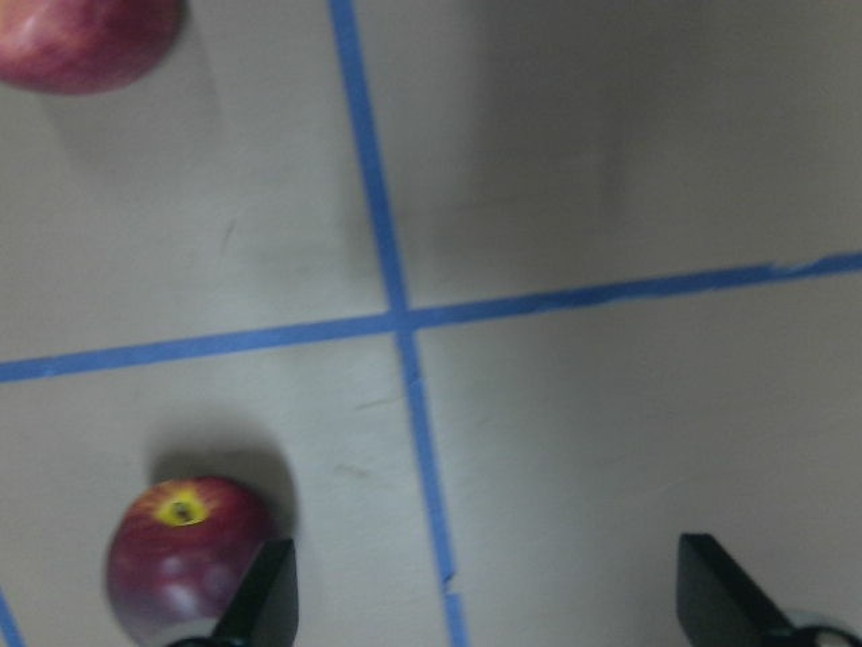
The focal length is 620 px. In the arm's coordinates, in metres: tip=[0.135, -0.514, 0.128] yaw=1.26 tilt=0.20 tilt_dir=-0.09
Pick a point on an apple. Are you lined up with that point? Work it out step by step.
Apple: at (61, 46)
Going straight down, the gripper lands at: (449, 372)
Gap right in the image ~ -0.129 m
Gap up in the image ~ 0.132 m
Image right, in the arm's axes = (cos(yaw), sin(yaw)) = (cos(1.26), sin(1.26)) = (0.306, 0.952)
Image up, in the arm's axes = (-sin(yaw), cos(yaw)) = (-0.952, 0.306)
Move = gap right * image right + gap up * image up = -0.129 * (0.306, 0.952) + 0.132 * (-0.952, 0.306) = (-0.165, -0.082) m
Target = tip + move = (0.135, -0.514) + (-0.165, -0.082) = (-0.030, -0.596) m
Distance to move = sqrt((-0.165)**2 + (-0.082)**2) = 0.184 m
Lined up (within 0.02 m)? 0.184 >= 0.02, so no
